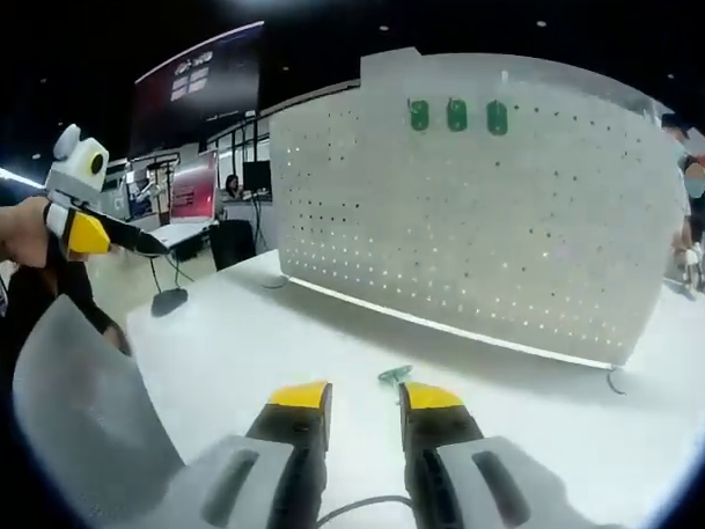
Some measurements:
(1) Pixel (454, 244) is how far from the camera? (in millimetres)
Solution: 308 mm.
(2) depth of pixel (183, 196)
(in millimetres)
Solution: 727 mm.
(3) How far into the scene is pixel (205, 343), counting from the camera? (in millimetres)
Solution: 331 mm.
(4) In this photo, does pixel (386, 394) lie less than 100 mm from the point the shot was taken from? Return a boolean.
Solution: False
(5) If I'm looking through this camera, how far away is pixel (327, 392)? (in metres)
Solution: 0.091 m.
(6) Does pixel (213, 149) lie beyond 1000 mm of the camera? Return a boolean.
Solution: False
